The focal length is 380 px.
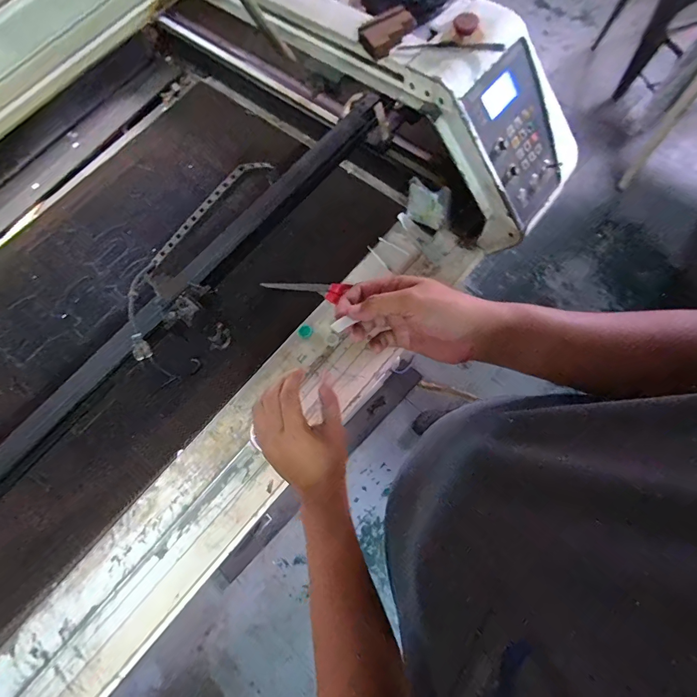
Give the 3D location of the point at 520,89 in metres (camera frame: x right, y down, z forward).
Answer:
(0.276, -0.417, 0.608)

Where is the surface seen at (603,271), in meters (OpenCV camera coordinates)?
(1.185, -0.360, 1.759)

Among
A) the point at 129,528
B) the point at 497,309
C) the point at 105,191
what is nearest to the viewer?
the point at 497,309

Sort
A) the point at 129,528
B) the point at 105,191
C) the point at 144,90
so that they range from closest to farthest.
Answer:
the point at 129,528 < the point at 105,191 < the point at 144,90

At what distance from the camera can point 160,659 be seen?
1.392 meters

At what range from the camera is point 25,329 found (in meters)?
0.842

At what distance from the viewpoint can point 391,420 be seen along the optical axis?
1.560 metres

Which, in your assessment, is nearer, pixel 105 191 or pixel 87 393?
pixel 87 393

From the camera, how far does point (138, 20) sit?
0.746 metres

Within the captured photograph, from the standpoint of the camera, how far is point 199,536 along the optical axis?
665 mm

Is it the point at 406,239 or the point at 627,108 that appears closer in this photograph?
the point at 406,239

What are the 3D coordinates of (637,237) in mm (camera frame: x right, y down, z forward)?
(1379, -529, 1801)

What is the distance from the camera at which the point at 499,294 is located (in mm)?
1737

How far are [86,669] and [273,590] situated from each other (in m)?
0.872

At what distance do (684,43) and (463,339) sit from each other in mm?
2315

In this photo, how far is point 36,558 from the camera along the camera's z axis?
739 millimetres

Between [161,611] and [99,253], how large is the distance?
2.469ft

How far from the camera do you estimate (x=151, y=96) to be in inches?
42.91

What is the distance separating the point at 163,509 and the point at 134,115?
1.085 m

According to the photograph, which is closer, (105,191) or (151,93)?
(105,191)

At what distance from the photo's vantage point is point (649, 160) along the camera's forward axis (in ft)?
6.012

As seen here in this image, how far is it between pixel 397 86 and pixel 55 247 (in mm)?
873

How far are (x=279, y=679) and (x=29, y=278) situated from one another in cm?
151.4
